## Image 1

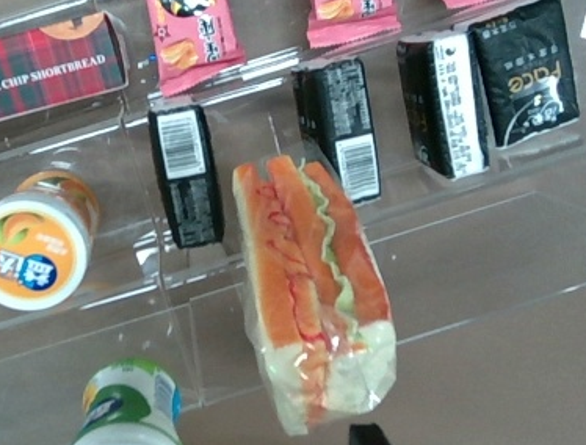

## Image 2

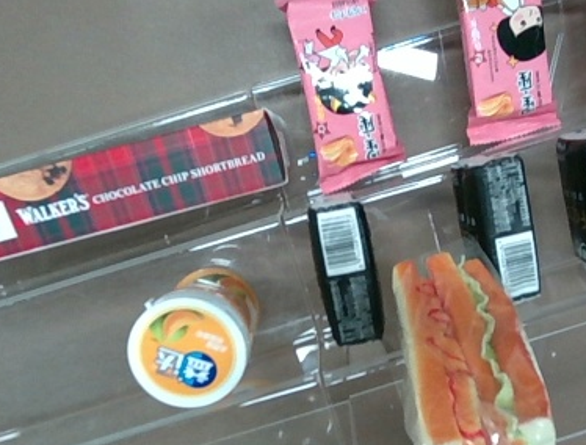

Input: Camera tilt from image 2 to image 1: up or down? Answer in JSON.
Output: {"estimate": "down"}
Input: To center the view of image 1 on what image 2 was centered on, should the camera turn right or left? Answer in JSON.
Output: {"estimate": "left"}
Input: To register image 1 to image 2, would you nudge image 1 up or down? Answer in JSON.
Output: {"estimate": "down"}
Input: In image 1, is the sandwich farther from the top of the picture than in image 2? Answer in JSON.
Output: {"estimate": "no"}
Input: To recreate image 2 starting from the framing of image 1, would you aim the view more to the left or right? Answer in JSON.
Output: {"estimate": "left"}
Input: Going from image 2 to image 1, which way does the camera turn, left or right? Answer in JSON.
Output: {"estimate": "right"}
